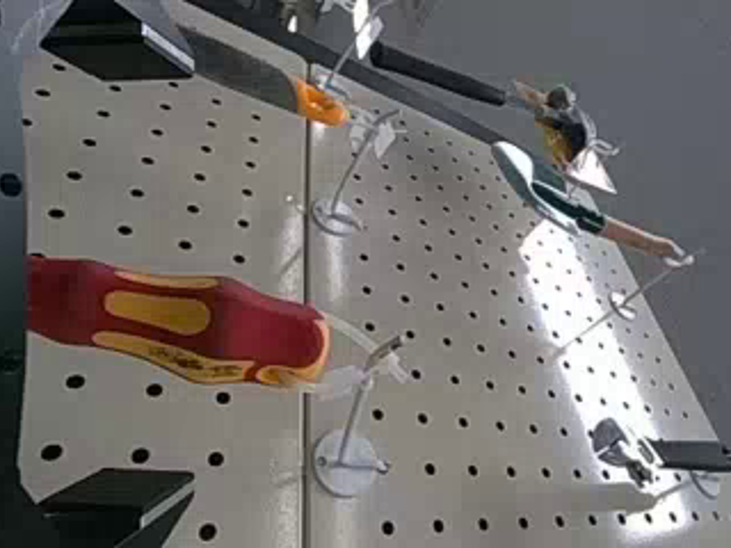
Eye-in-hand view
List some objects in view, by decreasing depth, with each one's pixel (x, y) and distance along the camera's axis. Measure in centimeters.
- metal pegboard hook: [620, 302], 53.8 cm
- metal pegboard hook: [332, 215], 35.3 cm
- white metal pegboard: [190, 176], 30.6 cm
- metal pegboard hook: [346, 464], 24.3 cm

